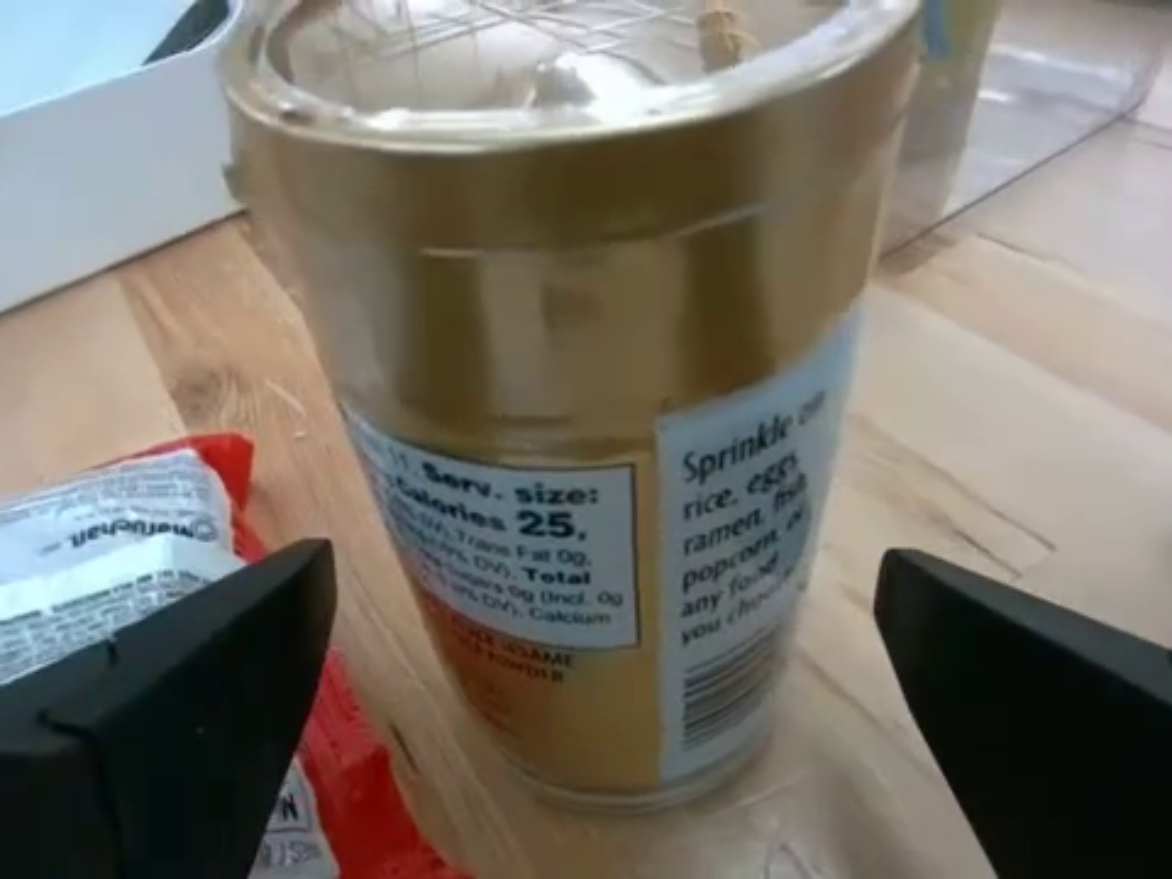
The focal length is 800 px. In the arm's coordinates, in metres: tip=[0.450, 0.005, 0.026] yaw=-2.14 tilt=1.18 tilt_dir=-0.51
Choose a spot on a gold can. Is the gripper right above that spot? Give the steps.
Gold can: at (562, 184)
Going straight down, the gripper lands at: (633, 718)
Error right in the image ≈ 0.000 m
Error up in the image ≈ -0.015 m, after correcting for the viewing angle (in raw pixels, the point is above the landing spot)
Image right, in the arm's axes = (cos(yaw), sin(yaw)) = (cos(-2.14), sin(-2.14)) = (-0.539, -0.842)
Image up, in the arm's axes = (-sin(yaw), cos(yaw)) = (0.842, -0.539)
Move = error right × image right + error up × image up = 0.000 × (-0.539, -0.842) + (-0.015) × (0.842, -0.539) = (-0.013, 0.008) m
New position = tip + move = (0.450, 0.005) + (-0.013, 0.008) = (0.437, 0.013) m
Distance to move = √((-0.013)² + 0.008²) = 0.015 m
Lined up (within 0.02 m)? 0.015 < 0.02, so yes
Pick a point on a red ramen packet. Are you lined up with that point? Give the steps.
Red ramen packet: at (123, 538)
Going straight down, the gripper lands at: (633, 718)
Error right in the image ≈ -0.084 m
Error up in the image ≈ 0.021 m
Image right, in the arm's axes = (cos(yaw), sin(yaw)) = (cos(-2.14), sin(-2.14)) = (-0.539, -0.842)
Image up, in the arm's axes = (-sin(yaw), cos(yaw)) = (0.842, -0.539)
Move = error right × image right + error up × image up = -0.084 × (-0.539, -0.842) + 0.021 × (0.842, -0.539) = (0.063, 0.059) m
New position = tip + move = (0.450, 0.005) + (0.063, 0.059) = (0.513, 0.064) m
Distance to move = √(0.063² + 0.059²) = 0.086 m
Lined up (within 0.02 m)? 0.086 ≥ 0.02, so no
